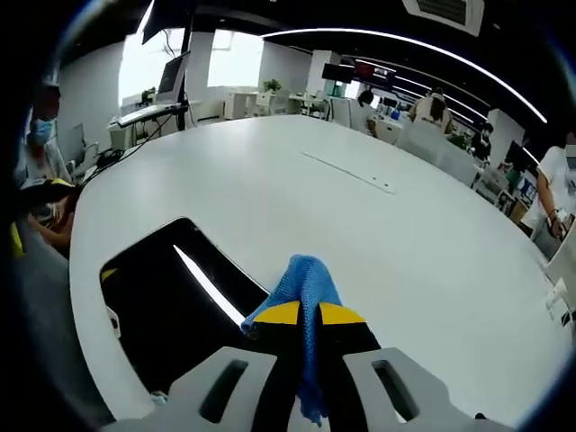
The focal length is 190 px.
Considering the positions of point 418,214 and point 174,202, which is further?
point 418,214

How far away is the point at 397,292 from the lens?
18.9 centimetres

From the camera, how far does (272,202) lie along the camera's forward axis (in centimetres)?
29.1

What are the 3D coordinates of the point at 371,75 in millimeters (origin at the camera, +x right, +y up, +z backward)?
(1118, 2190, -2117)

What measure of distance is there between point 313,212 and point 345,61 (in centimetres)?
755.1

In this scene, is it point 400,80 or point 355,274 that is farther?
point 400,80

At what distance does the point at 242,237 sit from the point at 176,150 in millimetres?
404

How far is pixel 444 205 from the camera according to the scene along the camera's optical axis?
0.41 m

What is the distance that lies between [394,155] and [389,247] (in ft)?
1.97

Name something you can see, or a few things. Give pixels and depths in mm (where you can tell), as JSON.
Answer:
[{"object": "mirror", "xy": [171, 306]}, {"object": "table", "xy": [378, 234], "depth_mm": 268}]

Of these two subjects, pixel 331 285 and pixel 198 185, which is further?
pixel 198 185

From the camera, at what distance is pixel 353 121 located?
1922 millimetres

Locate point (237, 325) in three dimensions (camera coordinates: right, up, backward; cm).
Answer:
(-5.2, -9.2, -13.8)

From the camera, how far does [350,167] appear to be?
0.46 metres

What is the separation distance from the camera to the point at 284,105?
3.24m

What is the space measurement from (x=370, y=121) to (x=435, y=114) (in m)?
0.86

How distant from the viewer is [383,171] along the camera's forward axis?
493 mm

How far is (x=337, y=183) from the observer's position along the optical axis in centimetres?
38.0
